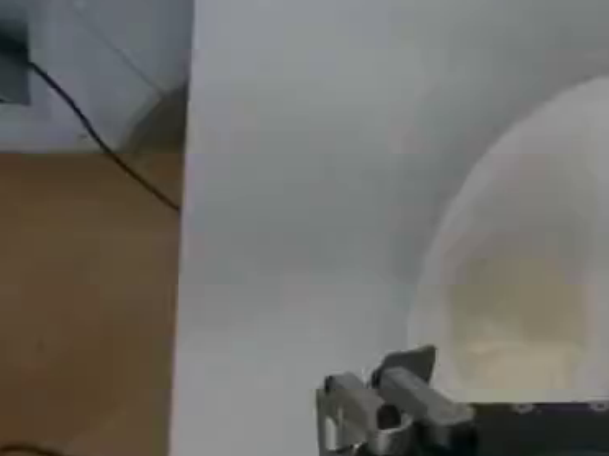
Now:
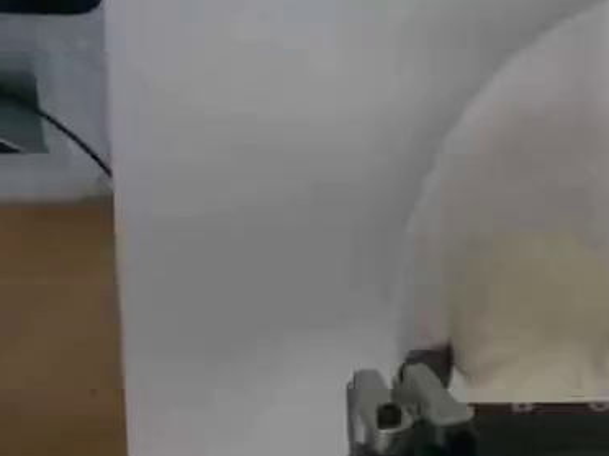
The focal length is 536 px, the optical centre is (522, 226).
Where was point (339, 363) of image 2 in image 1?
[355, 346]
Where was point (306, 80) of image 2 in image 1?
[354, 112]
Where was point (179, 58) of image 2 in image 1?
[251, 80]
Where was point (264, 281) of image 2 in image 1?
[301, 273]
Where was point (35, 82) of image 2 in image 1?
[27, 33]
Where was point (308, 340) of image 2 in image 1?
[331, 325]
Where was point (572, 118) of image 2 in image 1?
[565, 169]
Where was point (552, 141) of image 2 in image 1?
[547, 186]
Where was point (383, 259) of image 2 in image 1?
[400, 264]
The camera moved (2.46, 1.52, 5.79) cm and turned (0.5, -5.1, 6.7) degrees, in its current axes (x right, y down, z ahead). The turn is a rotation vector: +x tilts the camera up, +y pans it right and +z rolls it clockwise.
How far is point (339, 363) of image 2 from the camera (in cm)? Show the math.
In image 1: (355, 346)
Lens distortion: small
Without the rotation = (355, 346) rotated by (-0.5, 5.1, -6.7) degrees = (421, 364)
Parallax in x = 421 - 339 = 82 px
Pixels from centre = 421 - 522 = -101 px
Depth = (focal length · move right - pixels from centre · move ahead) / parallax = (536 · 2.46 - (-101) · 5.79) / 82 = (1318.56 - (-584.79)) / 82 = 1903.35 / 82 = 23.2 cm
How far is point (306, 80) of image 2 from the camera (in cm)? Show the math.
In image 1: (354, 112)
Lens distortion: small
Without the rotation = (354, 112) rotated by (-0.5, 5.1, -6.7) degrees = (394, 137)
Parallax in x = 394 - 306 = 88 px
Pixels from centre = 394 - 522 = -128 px
Depth = (focal length · move right - pixels from centre · move ahead) / parallax = (536 · 2.46 - (-128) · 5.79) / 88 = (1318.56 - (-741.12)) / 88 = 2059.68 / 88 = 23.4 cm
